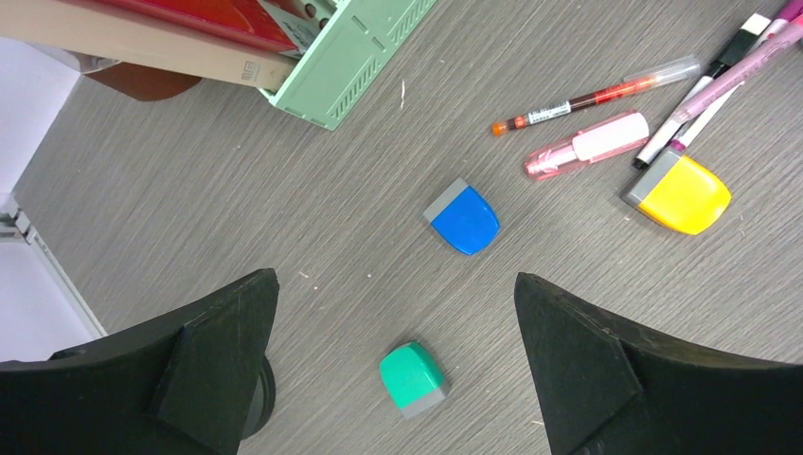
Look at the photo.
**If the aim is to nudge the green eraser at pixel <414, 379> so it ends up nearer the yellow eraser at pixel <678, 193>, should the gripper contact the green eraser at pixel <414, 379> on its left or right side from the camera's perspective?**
Left.

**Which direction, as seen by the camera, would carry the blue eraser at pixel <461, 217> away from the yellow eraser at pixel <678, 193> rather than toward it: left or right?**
Left.

